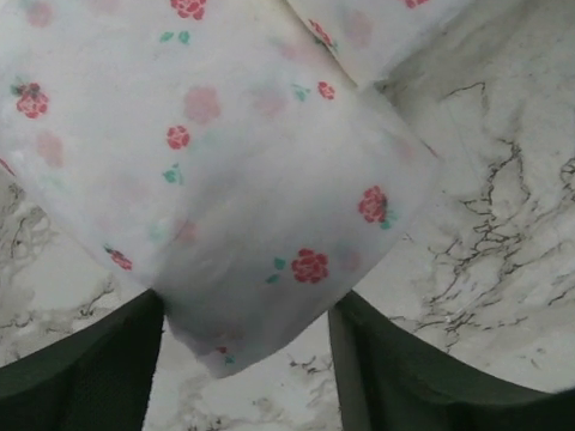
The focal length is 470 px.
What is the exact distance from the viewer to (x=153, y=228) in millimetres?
118

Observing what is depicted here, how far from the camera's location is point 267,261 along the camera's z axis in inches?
4.60

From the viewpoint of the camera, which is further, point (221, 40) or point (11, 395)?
point (221, 40)

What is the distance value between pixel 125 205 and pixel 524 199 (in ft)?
0.512

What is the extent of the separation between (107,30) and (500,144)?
0.491ft

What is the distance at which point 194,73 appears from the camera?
114 millimetres

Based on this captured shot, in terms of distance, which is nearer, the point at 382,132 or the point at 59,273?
the point at 382,132

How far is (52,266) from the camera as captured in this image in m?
0.266

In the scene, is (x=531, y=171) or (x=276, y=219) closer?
(x=276, y=219)

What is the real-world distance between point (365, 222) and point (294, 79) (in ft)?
0.132

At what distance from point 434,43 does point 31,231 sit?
23.0 centimetres

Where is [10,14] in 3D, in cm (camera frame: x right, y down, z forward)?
(-6.7, -4.8, 11.2)

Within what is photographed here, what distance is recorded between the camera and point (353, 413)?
0.109 metres

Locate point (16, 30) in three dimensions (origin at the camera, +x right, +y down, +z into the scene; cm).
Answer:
(-6.6, -4.5, 11.2)

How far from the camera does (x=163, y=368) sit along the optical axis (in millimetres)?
267

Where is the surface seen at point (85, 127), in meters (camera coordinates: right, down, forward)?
(-0.050, -0.022, 0.116)

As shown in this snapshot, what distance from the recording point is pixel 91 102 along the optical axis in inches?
4.51

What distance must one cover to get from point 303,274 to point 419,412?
0.187 ft

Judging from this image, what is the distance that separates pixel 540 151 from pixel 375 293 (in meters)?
0.091

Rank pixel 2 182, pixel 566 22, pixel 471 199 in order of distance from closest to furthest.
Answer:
pixel 566 22 < pixel 471 199 < pixel 2 182

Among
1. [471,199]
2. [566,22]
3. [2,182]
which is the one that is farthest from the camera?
[2,182]

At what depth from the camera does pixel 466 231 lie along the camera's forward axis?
0.202 metres

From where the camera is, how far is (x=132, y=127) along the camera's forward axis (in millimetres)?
114
